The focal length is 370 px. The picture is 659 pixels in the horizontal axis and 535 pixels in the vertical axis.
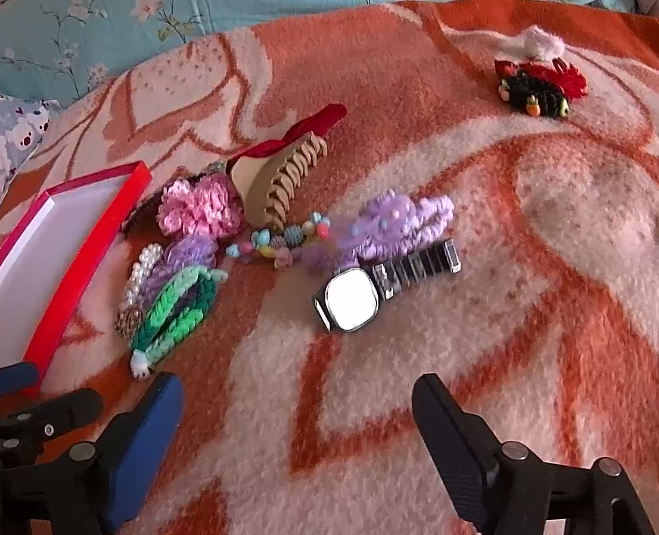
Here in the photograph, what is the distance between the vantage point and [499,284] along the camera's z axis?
0.178m

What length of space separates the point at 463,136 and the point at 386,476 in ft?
0.855

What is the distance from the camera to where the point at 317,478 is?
136 millimetres

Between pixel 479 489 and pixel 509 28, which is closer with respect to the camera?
pixel 479 489

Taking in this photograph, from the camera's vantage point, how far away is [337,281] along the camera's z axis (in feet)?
0.618

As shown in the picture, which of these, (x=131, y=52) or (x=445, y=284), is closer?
(x=445, y=284)

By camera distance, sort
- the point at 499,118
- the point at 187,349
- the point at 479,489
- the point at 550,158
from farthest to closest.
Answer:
the point at 499,118 > the point at 550,158 > the point at 187,349 > the point at 479,489

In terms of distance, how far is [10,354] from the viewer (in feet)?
0.819

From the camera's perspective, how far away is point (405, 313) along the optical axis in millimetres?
185

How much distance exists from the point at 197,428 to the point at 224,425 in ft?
0.053

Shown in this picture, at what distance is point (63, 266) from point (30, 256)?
10.2 centimetres

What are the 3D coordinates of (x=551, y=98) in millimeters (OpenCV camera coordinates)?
(204, -152, 262)

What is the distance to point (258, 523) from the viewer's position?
0.126 metres

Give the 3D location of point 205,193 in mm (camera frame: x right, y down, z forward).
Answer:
(-99, -61, 280)

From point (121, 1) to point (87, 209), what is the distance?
1.312 feet

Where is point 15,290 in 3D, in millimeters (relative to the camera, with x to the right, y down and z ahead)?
(-367, 24, 316)

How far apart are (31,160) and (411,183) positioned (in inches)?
28.79

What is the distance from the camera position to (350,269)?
0.194 metres

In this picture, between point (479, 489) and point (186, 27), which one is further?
point (186, 27)

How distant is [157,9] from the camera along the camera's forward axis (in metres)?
0.460

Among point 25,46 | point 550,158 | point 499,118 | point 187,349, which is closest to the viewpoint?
point 187,349

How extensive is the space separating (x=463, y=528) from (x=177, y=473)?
0.442 feet

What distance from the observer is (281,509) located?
0.129m
